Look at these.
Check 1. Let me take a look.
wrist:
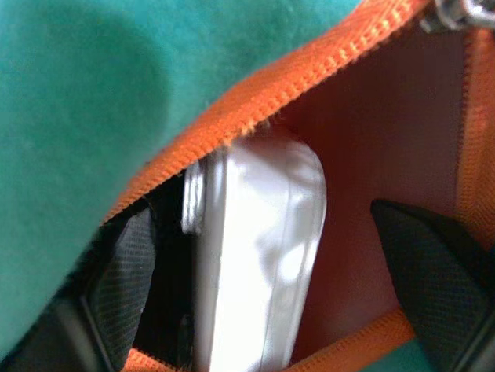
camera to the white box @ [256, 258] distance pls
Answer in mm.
72
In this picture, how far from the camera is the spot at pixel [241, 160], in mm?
66
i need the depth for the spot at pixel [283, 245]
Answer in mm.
73
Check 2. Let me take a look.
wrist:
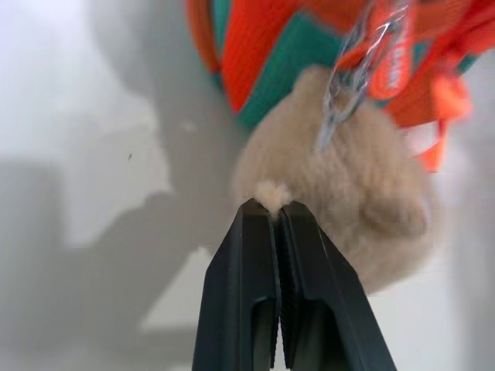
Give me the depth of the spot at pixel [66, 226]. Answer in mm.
136
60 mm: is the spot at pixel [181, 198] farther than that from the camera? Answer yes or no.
yes
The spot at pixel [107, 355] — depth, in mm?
120
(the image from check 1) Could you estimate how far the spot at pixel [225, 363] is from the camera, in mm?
77
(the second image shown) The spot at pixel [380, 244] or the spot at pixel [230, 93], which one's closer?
spot at pixel [380, 244]
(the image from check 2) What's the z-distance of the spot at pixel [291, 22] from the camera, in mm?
105
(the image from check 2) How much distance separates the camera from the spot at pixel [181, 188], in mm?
151
